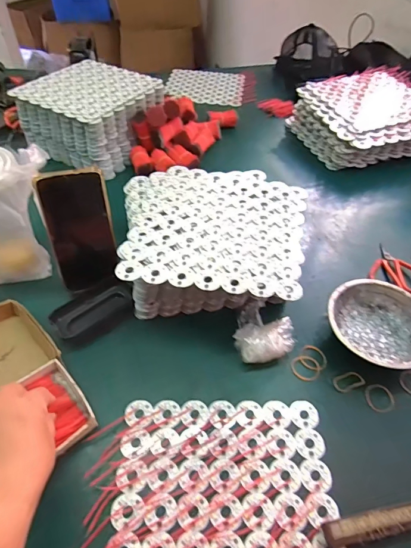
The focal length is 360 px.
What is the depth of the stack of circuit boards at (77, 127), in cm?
76.9
